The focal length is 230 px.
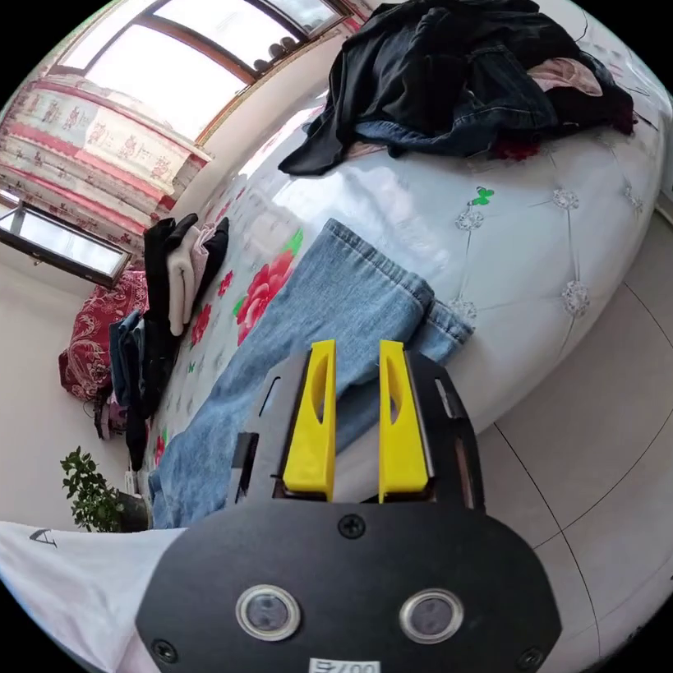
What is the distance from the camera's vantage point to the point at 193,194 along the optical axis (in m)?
1.366

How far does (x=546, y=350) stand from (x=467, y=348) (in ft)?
0.244

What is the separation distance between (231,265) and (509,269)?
0.676 metres

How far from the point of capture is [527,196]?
18.3 centimetres

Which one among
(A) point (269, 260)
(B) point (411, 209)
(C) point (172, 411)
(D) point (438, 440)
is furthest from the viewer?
(C) point (172, 411)

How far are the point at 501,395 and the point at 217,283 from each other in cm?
74.7

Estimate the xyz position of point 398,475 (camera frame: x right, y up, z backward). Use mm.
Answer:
(18, -40, -59)

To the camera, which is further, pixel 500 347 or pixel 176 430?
pixel 176 430

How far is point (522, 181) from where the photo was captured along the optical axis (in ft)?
0.623

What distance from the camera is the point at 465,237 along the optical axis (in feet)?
0.721

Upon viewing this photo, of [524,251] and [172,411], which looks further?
[172,411]

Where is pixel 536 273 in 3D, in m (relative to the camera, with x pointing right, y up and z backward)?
(0.185, 0.062, -0.164)

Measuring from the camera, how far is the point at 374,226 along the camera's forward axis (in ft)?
1.022

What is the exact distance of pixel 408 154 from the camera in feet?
1.059

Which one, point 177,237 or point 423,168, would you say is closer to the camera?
point 423,168

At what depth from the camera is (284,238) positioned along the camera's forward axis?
1.529 ft

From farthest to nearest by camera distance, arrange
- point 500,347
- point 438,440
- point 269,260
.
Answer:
1. point 269,260
2. point 500,347
3. point 438,440

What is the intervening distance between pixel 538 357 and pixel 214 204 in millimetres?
1808

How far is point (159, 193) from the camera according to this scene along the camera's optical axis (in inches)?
47.78

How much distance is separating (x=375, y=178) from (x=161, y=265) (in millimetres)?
664

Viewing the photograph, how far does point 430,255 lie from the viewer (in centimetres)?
24.1

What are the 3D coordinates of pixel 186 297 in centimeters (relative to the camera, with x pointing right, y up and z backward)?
(-48.2, 13.1, -65.9)

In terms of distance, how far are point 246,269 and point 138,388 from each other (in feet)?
2.200
